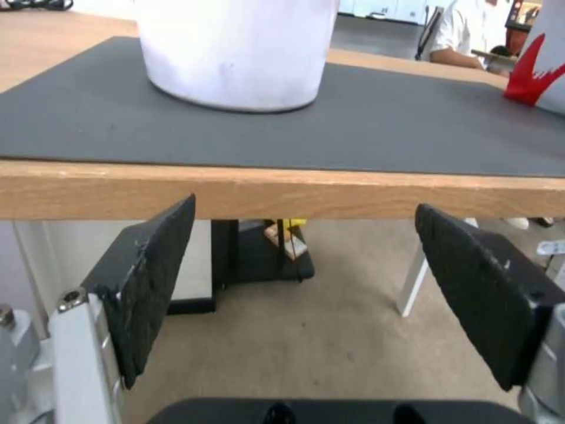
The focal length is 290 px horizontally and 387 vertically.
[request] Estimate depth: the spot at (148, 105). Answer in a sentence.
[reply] It's 25.4 centimetres away.
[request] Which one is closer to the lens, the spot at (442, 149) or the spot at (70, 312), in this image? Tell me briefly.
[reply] The spot at (70, 312).
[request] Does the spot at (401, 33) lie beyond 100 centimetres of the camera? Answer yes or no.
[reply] Yes.
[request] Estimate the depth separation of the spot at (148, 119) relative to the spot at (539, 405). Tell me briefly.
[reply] by 15.3 centimetres
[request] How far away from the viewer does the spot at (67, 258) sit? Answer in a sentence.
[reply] That's 88.5 centimetres.
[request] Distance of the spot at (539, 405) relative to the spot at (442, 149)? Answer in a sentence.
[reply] They're about 23.6 centimetres apart.
